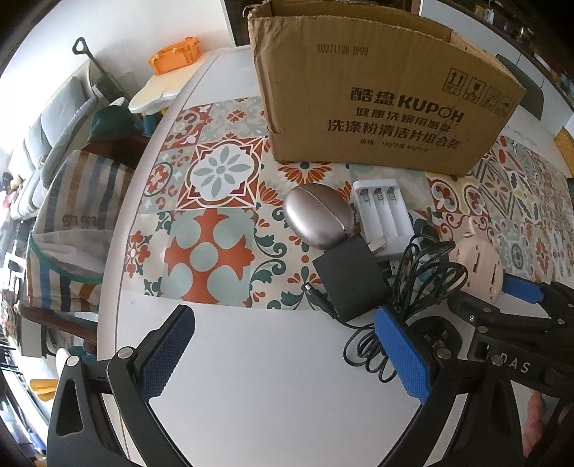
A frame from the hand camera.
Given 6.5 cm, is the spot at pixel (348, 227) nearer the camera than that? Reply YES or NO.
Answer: NO
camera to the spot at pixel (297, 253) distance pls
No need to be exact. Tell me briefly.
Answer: Roughly 19 cm from the viewpoint.
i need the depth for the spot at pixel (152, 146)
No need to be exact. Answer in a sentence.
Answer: That's 26 cm.
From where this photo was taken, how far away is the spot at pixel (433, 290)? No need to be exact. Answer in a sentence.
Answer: The camera is 12 cm from the spot at pixel (433, 290).
